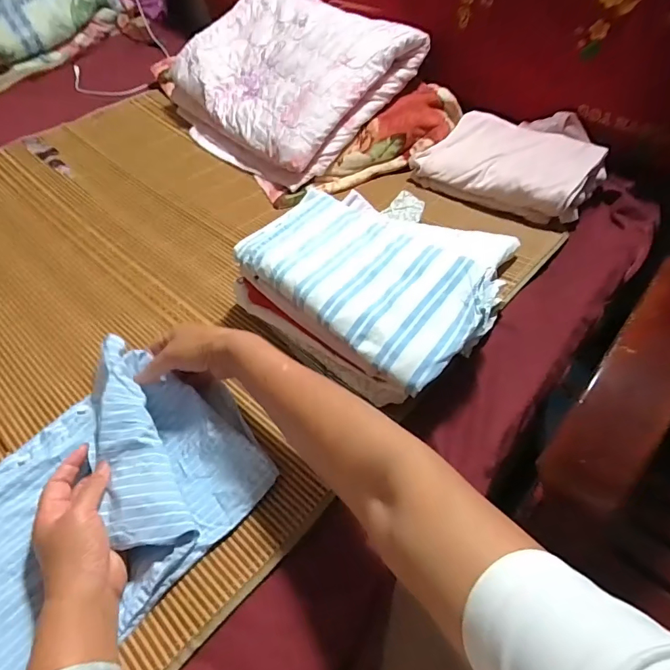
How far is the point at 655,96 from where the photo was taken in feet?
2.312

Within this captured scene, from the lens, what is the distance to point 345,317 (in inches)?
19.37

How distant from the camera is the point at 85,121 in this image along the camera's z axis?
0.953 m

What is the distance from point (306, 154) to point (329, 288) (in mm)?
380

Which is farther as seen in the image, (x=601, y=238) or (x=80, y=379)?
(x=601, y=238)

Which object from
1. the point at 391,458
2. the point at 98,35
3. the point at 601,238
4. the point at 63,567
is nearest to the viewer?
the point at 391,458

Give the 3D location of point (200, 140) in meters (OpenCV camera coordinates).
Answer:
(-0.287, -0.414, 0.936)

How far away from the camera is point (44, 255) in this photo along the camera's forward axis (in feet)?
2.379

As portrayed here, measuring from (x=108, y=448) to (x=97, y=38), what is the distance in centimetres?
128.4

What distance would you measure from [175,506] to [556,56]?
88.3 cm

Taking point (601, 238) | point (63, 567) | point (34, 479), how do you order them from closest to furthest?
1. point (63, 567)
2. point (34, 479)
3. point (601, 238)

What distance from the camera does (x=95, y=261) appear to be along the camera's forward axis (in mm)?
716

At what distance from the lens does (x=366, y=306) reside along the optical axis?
49.8 cm

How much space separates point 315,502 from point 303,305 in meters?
0.218

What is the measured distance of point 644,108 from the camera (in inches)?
28.20

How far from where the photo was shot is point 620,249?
0.711 meters

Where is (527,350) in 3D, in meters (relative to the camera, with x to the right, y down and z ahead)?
(0.245, 0.020, 0.559)

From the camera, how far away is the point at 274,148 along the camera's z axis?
2.661 feet

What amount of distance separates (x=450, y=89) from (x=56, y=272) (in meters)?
0.785

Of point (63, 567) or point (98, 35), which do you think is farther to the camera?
point (98, 35)

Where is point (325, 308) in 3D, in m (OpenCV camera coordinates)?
(-0.011, -0.030, 0.503)

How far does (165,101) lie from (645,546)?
1192 millimetres

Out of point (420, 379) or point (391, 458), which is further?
point (420, 379)
